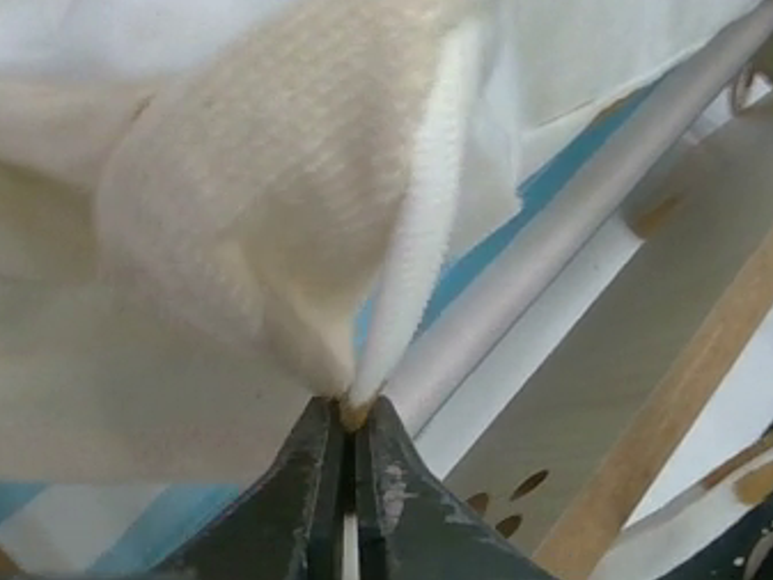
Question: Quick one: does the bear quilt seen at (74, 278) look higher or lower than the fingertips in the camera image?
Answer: Higher.

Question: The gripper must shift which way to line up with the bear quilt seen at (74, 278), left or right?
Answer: Left.

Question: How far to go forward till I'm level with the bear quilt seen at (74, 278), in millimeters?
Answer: 11 millimeters.

